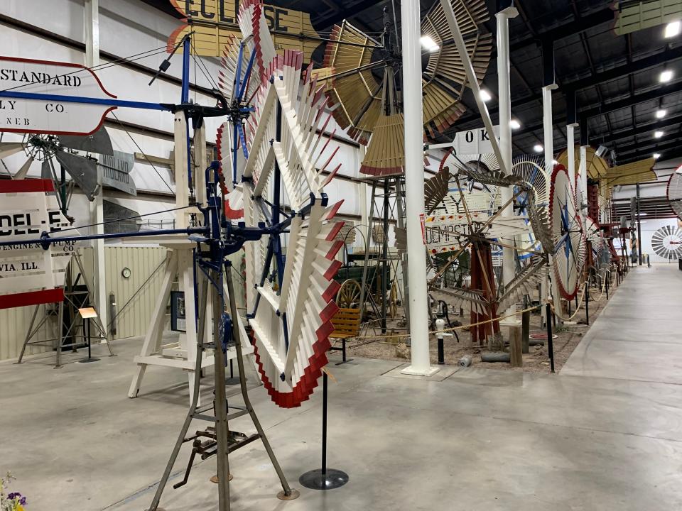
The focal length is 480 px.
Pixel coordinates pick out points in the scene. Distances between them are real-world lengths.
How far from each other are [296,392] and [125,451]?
91.4 inches

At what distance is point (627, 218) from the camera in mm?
34000

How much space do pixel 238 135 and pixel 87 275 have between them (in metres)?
5.86

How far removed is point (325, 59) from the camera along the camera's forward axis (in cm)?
767

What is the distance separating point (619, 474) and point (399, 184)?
5.55 metres

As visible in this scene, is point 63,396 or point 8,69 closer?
point 8,69

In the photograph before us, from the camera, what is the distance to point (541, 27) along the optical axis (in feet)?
40.2

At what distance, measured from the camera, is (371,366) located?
5.96 meters

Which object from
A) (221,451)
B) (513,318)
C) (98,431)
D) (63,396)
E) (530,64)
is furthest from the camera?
(530,64)

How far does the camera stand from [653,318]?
9.12 m

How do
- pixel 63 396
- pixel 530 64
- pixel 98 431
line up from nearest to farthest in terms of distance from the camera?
pixel 98 431, pixel 63 396, pixel 530 64

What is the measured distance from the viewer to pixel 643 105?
71.0ft

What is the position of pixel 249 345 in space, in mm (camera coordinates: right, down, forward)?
(-1008, 993, 5215)

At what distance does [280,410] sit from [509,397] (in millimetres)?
2100

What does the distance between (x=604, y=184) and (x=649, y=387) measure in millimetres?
20772

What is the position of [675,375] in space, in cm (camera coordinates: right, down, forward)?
(355, 127, 505)

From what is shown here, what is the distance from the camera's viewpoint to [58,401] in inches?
188

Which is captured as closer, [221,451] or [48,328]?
[221,451]

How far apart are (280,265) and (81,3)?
8.46 m

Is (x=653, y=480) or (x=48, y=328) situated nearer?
(x=653, y=480)

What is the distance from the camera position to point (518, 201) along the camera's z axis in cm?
751

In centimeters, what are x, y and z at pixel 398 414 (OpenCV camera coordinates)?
(49, 135, 404)

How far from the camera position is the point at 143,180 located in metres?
9.38
